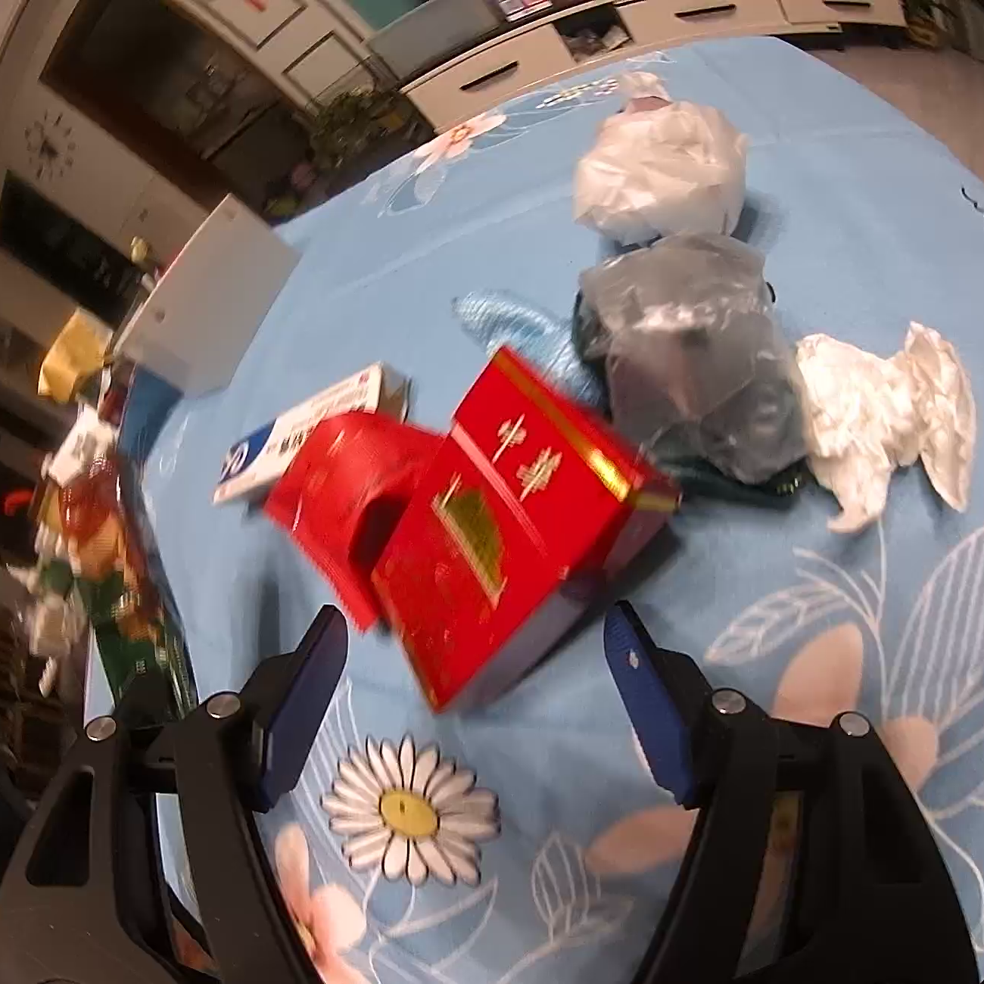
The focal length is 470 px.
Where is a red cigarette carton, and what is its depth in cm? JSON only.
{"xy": [510, 530], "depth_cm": 10.8}
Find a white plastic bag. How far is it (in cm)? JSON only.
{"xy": [661, 175], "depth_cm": 13.0}
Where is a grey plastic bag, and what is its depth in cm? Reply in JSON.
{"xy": [699, 372], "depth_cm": 9.4}
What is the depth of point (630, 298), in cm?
10.3
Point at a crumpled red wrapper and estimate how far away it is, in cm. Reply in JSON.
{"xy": [344, 493], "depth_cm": 15.5}
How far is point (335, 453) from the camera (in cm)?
16.0
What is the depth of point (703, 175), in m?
0.124
